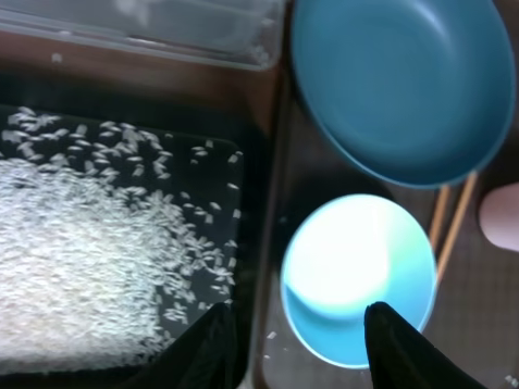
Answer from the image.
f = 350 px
[request] what's the forward distance to the bowl seen at (358, 261) from the fingertips along the gripper's pointing direction
Measure in millimetres. Roughly is fine.
[reply] 171
[request] Is the bowl seen at (358, 261) sitting left or right of the fingertips?
[reply] right
